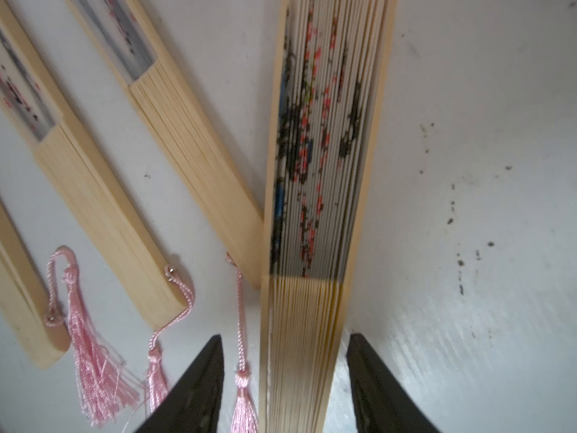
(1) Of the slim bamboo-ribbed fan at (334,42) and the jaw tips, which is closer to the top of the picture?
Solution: the slim bamboo-ribbed fan at (334,42)
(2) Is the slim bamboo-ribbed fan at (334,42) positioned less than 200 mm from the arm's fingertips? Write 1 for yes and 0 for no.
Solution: 1
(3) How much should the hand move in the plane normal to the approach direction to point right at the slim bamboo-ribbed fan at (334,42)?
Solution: 18 mm right; 100 mm up
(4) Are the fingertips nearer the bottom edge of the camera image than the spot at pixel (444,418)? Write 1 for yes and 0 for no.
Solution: 0
